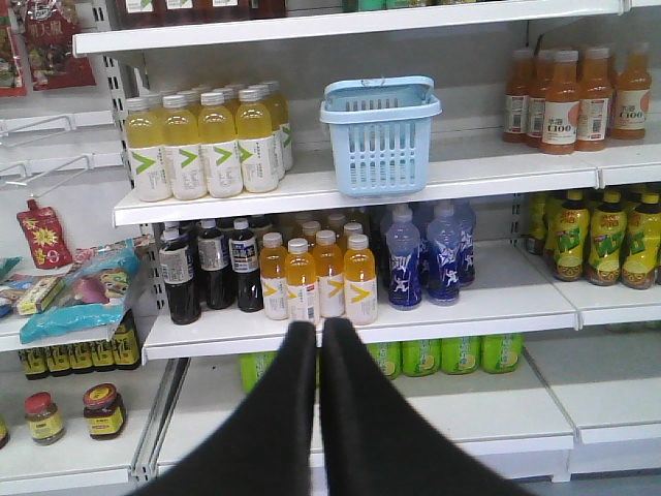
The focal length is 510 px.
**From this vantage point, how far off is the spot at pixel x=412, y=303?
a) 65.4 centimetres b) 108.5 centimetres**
b)

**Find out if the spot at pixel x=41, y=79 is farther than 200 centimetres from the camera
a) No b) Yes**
a)

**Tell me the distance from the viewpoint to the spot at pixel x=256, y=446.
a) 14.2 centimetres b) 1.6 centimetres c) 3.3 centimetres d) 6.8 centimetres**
d)

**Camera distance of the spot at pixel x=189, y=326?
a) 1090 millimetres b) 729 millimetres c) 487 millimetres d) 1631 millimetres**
a)

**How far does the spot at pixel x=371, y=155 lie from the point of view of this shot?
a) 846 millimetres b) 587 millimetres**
a)

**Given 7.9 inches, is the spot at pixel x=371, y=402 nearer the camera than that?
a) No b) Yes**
b)

